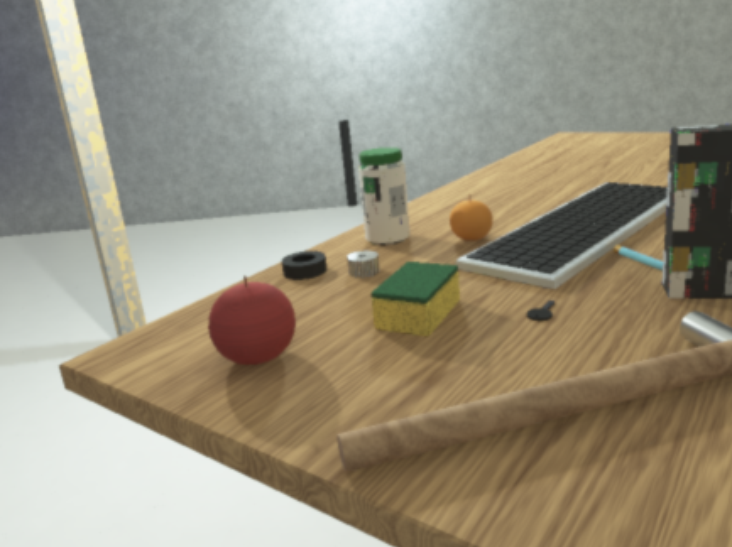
Which would the camera see as farther away: the hammer seen at (x=587, y=394) or the keyboard seen at (x=568, y=235)?
A) the keyboard
B) the hammer

A)

I want the one farther from the camera, the point at (x=548, y=416) or the point at (x=715, y=254).
A) the point at (x=715, y=254)
B) the point at (x=548, y=416)

A)

What depth would a depth sensor at the camera report for the point at (x=663, y=140)?
A) 244.8 cm
B) 138.9 cm

B)

I want to know how far the point at (x=550, y=259) is from the camera.
A) 206.3 cm
B) 120.7 cm
C) 352.5 cm
D) 70.7 cm

D)

Is the point at (x=225, y=279) farther from the camera than the point at (x=690, y=137)?
A) No
B) Yes

B)

